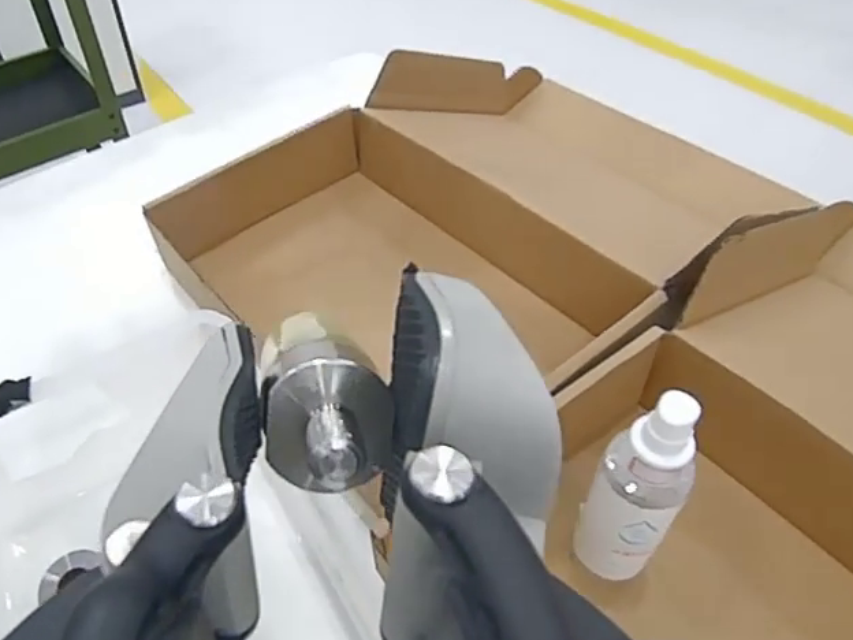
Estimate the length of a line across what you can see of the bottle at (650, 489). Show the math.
True size: about 4.1 cm
Opposite edges: (599, 463), (684, 506)
Size in the image = sqrt((684 - 599)^2 + (506 - 463)^2) = 95 px
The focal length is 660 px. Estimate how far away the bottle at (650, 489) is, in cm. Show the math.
Distance from the camera = focal length * true size / size in the image = 660 * 4.1 / 95 = 28.5 cm
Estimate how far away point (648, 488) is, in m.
0.277
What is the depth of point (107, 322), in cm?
53.2
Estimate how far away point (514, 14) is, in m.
2.281
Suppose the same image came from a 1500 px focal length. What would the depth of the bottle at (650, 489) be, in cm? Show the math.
Distance from the camera = focal length * true size / size in the image = 1500 * 4.1 / 95 = 64.7 cm
